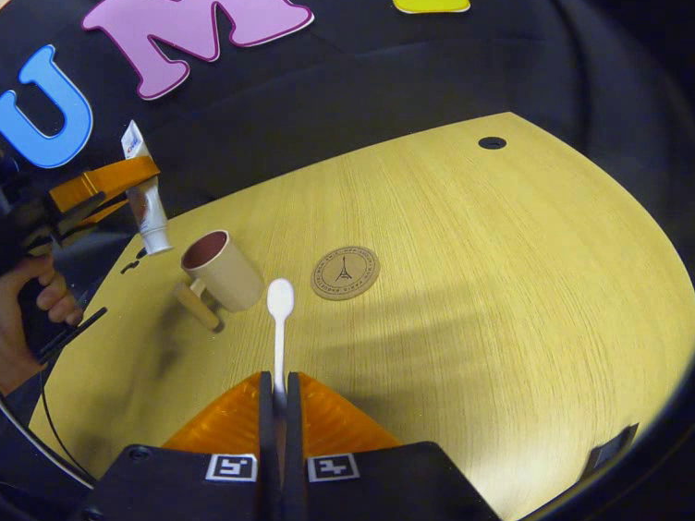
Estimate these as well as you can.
measured depth of the wooden desktop at 488,275 = 12.0 in.
camera-to-point at 218,223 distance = 22.2 in.
pixel of the beige cup = 222,269
the point at 243,236 depth from viewpoint = 19.9 in.
the round brown coaster camera depth = 14.9 in.
